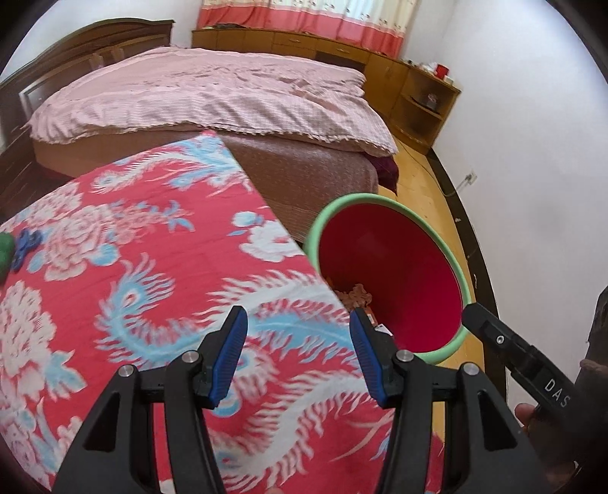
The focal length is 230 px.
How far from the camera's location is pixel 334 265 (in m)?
0.439

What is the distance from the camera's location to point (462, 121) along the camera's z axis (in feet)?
4.381

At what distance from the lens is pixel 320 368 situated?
161mm

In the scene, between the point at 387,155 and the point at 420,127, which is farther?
the point at 420,127

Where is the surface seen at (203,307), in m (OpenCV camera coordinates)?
(-0.078, 0.045, 0.172)

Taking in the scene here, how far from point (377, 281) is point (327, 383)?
1.045 feet

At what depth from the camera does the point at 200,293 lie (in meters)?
0.179

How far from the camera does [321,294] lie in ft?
0.656

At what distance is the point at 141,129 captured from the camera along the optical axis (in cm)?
53.1

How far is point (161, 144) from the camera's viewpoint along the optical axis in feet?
1.848

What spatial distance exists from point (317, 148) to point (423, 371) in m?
0.587

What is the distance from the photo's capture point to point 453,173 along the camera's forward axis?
1.440 meters

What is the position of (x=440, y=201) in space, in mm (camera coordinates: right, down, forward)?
(1009, -361, 1455)

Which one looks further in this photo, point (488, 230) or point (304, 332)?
point (488, 230)

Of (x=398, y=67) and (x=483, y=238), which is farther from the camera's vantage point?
(x=398, y=67)

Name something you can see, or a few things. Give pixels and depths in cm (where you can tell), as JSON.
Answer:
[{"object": "pink cover", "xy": [213, 95], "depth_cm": 56.0}, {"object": "white wall", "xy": [532, 133]}, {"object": "red floral cloth", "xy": [133, 289], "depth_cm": 16.4}]

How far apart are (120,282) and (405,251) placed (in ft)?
1.317

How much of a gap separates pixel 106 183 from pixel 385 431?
1.386ft
